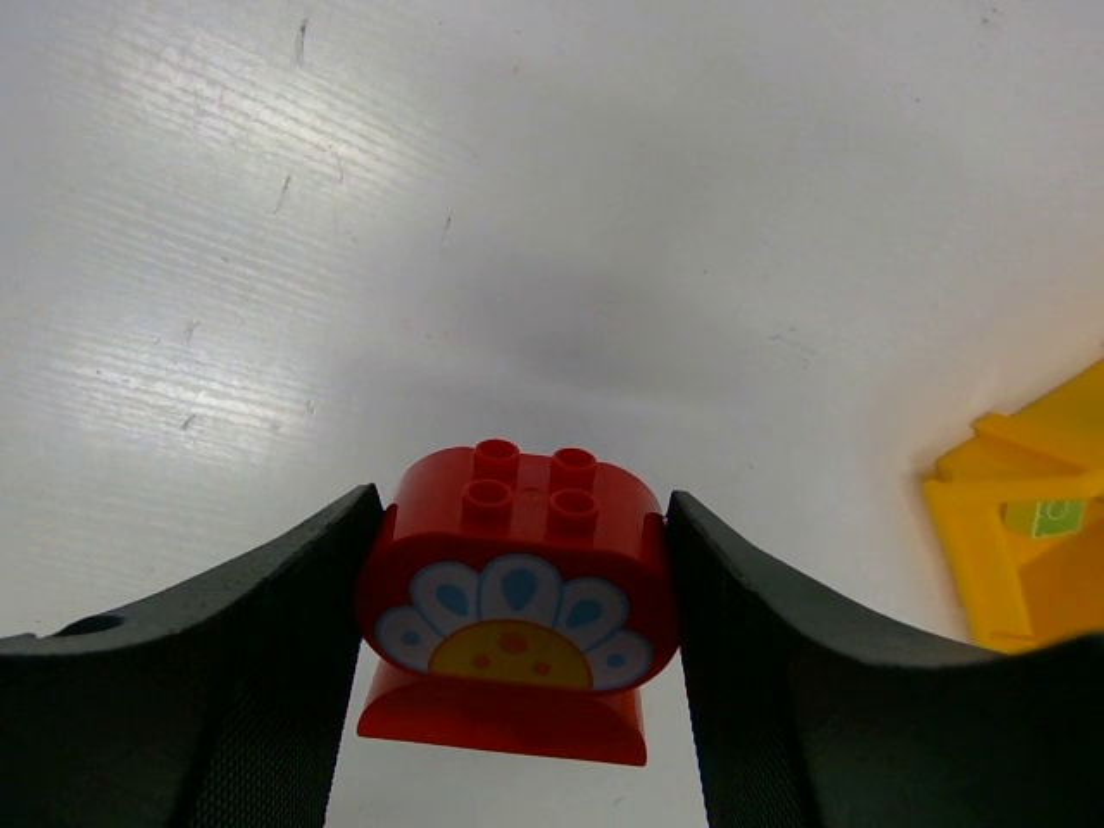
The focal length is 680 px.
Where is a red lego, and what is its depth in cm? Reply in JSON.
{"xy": [514, 602], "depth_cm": 12.0}
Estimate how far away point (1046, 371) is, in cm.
36.7
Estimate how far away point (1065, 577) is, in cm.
38.2
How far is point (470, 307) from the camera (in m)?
0.289
